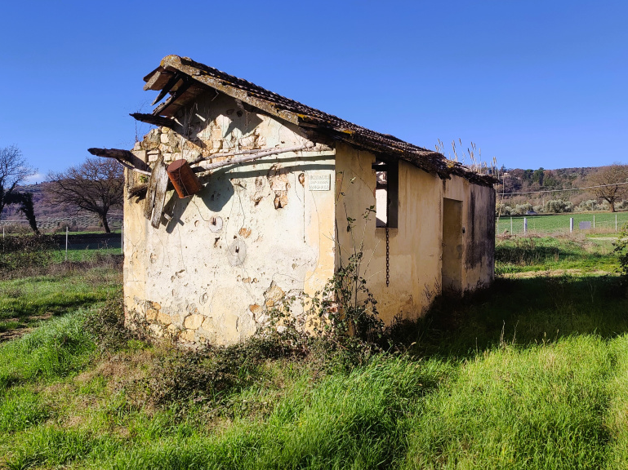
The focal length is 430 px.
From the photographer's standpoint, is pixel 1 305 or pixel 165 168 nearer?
pixel 165 168

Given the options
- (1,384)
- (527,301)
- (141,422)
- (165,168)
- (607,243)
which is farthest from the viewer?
(607,243)

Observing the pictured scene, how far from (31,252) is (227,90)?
14676mm

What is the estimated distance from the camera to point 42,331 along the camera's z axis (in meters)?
7.09

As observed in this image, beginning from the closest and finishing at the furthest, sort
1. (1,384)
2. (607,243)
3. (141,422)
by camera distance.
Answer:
(141,422)
(1,384)
(607,243)

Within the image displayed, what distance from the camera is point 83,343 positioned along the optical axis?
6.45m

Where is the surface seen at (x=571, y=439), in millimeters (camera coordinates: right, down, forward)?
(2084, 1657, 3454)

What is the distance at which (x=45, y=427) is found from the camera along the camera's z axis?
13.2 ft

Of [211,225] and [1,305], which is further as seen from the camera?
[1,305]

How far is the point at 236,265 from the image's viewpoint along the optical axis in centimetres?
583

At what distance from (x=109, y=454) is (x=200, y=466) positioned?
0.94 m

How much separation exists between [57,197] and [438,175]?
34920 millimetres

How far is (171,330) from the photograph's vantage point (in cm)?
640

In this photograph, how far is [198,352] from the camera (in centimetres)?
536

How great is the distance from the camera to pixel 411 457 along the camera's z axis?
129 inches

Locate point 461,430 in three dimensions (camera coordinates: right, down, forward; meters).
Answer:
(1.23, 1.63, 3.56)

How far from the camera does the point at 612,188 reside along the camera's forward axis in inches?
1580

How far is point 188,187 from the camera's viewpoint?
6.06 meters

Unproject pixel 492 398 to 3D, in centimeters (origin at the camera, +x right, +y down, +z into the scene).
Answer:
(168, 153, 400)

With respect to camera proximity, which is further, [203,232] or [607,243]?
[607,243]

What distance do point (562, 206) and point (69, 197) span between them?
47.4m

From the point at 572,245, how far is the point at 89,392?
2074 centimetres

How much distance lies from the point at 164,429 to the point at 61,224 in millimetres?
43205
